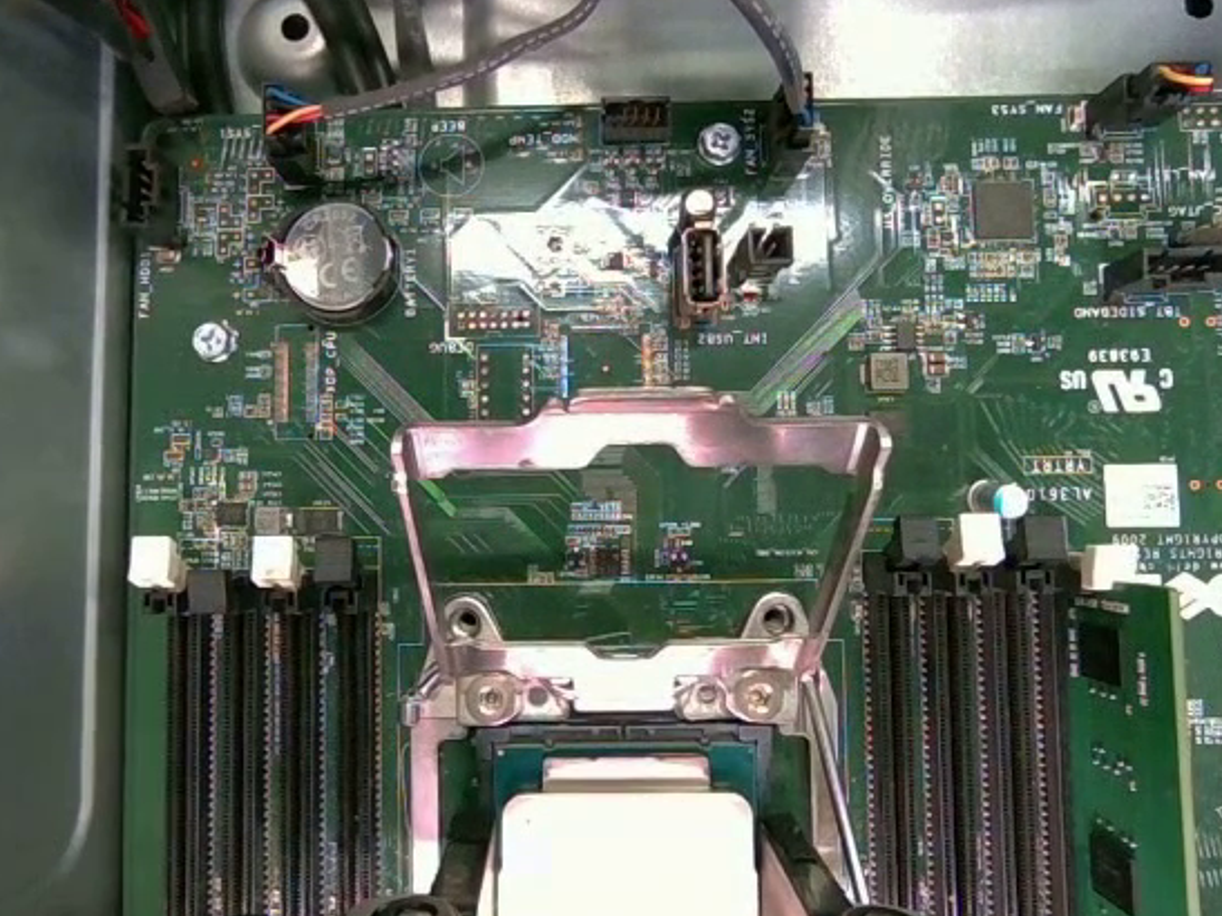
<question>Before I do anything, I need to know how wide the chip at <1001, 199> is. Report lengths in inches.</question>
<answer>0.4 inches.</answer>
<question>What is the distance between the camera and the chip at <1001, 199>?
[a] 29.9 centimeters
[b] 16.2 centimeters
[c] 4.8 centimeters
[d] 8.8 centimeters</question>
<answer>b</answer>
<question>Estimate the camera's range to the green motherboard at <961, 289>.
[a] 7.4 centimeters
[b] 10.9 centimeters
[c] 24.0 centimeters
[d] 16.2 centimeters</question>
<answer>d</answer>
